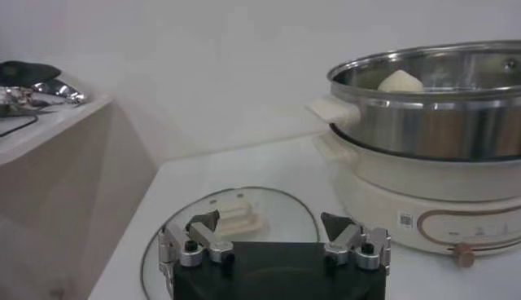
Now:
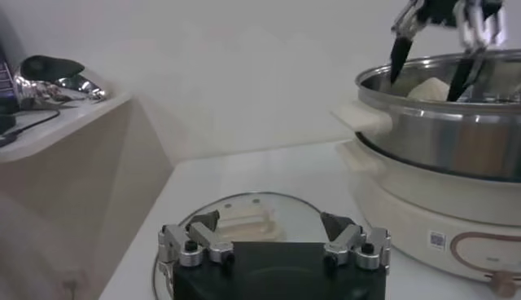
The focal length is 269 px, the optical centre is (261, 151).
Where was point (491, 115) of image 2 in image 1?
[447, 102]
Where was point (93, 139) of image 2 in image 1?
[73, 144]
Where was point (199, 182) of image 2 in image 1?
[183, 180]
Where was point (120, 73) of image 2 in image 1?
[98, 76]
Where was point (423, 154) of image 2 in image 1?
[390, 141]
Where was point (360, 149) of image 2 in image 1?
[334, 140]
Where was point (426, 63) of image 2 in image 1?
[392, 57]
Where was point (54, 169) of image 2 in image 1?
[34, 176]
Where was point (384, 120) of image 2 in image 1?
[354, 111]
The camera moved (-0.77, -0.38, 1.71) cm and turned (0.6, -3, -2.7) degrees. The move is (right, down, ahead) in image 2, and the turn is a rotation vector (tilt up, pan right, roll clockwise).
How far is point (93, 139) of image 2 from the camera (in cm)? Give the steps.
Same point in image 1: (73, 144)
Lens distortion: small
Without the rotation = (73, 144) rotated by (-0.6, 3, 2.7) degrees = (94, 139)
Shift in x = 94 - 93 = 1 px, too small to triangulate
Estimated depth ≈ 72.4 cm
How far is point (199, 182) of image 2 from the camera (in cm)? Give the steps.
Same point in image 1: (183, 180)
Lens distortion: small
Without the rotation = (183, 180) rotated by (-0.6, 3, 2.7) degrees = (197, 179)
Shift in y = 179 - 182 = -3 px, too small to triangulate
Estimated depth ≈ 62.0 cm
